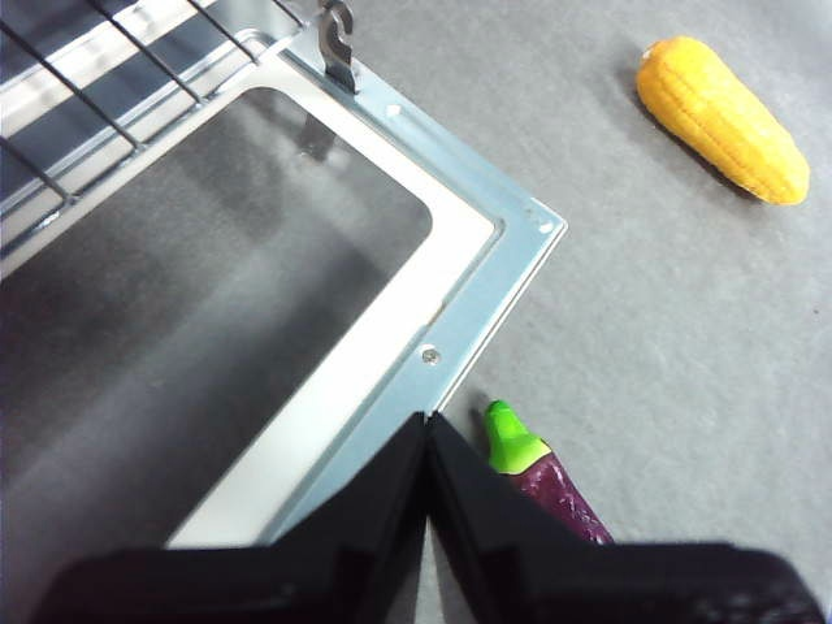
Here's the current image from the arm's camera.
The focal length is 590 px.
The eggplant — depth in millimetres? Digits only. 255
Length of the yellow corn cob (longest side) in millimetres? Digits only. 136
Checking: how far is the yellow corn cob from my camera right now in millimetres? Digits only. 350
